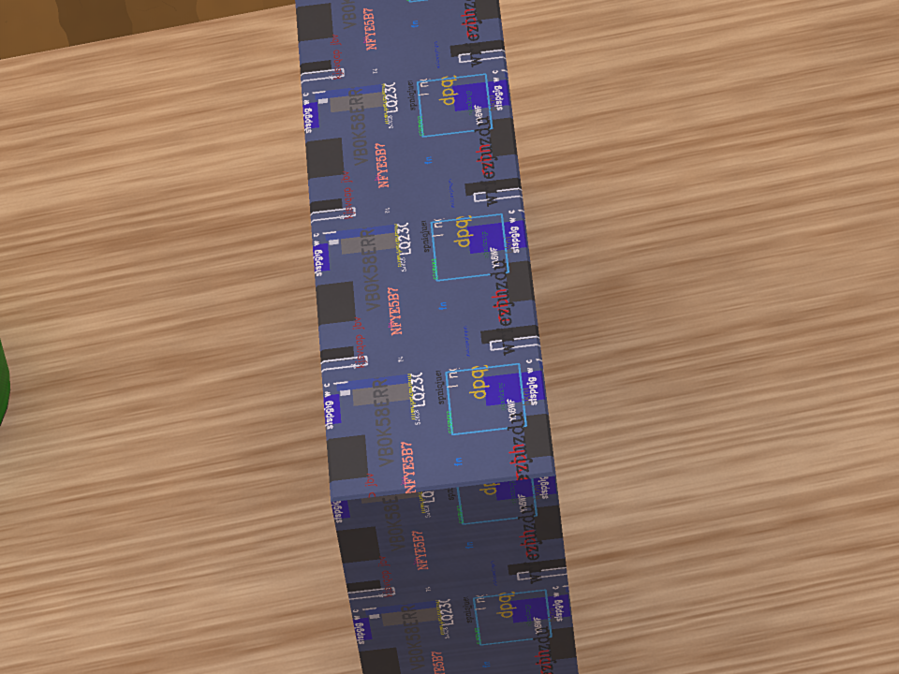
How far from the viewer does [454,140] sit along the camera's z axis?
1.047m

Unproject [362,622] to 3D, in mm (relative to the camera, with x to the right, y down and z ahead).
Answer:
(-23, 75, 1011)

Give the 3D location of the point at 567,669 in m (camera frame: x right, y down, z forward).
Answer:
(0.032, 0.089, 1.034)

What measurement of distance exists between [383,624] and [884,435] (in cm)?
26.6

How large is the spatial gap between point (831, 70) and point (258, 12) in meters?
0.204

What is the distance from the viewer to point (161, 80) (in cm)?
135.6

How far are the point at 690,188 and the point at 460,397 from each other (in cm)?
32.8

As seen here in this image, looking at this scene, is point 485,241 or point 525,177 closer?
point 485,241

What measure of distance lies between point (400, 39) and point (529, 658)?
177 millimetres

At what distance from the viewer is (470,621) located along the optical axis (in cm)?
101.4

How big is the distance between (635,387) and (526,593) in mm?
249

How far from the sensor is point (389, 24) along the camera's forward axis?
1.078 metres

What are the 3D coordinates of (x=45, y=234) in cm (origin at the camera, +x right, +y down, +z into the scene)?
(-13.7, -3.5, 131.4)

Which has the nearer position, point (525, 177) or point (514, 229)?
point (514, 229)

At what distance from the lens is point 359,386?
99.4cm

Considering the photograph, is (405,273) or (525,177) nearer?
(405,273)

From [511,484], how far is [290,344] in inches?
12.18

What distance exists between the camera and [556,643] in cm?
102.4

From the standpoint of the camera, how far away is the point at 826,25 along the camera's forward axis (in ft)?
4.410

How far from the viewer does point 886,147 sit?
130.5 centimetres

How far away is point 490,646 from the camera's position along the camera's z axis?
1.023 m
